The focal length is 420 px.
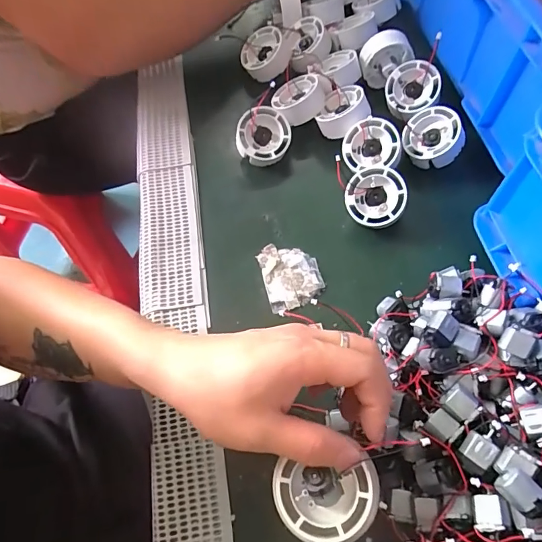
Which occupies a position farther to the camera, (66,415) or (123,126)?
(123,126)

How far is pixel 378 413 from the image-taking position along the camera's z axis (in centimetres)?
23.9

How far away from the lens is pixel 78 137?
62.6 centimetres

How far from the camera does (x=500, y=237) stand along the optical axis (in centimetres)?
35.8

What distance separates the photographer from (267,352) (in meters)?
0.235

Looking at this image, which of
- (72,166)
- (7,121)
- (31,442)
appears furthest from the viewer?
(72,166)

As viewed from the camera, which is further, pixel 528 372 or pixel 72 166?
pixel 72 166

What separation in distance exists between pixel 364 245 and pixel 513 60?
19.6 cm

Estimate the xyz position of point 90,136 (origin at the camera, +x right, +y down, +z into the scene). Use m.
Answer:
(-0.267, -0.199, 0.628)

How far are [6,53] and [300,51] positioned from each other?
14.59 inches

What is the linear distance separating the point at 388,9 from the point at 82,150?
1.516ft

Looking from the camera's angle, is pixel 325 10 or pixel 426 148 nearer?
pixel 426 148

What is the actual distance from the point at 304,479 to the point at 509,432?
13.3 centimetres

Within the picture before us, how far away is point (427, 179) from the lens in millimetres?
425

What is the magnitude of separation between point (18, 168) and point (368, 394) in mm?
651

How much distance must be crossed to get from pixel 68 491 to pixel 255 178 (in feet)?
1.147

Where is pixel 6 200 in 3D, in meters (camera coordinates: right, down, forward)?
(-0.496, -0.132, 0.795)

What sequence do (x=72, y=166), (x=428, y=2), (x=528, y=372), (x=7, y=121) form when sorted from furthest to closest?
(x=72, y=166)
(x=7, y=121)
(x=428, y=2)
(x=528, y=372)

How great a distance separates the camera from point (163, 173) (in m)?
0.456

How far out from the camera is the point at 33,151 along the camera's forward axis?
0.636 meters

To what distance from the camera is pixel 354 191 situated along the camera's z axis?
1.281 ft

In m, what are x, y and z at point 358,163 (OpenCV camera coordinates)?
(0.086, -0.106, 0.417)

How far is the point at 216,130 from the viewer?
514mm
